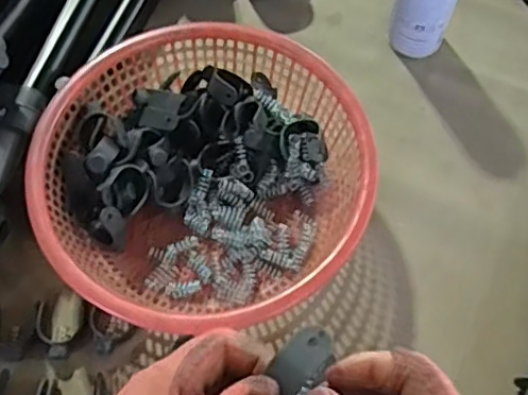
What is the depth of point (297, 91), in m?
0.56
